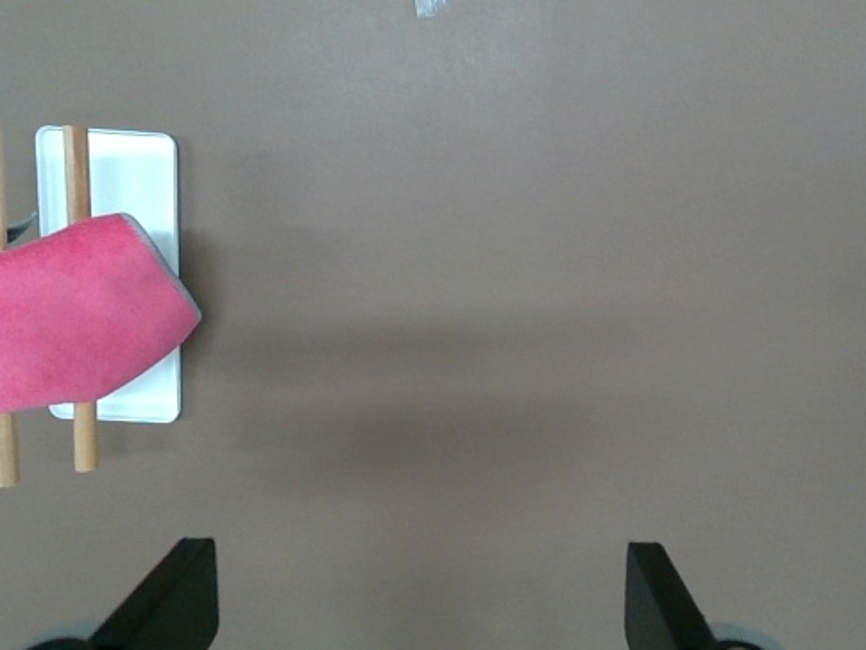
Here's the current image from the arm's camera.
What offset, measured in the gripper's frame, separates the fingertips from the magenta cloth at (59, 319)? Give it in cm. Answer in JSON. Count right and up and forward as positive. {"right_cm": -25.5, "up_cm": 2.0, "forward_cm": 28.4}
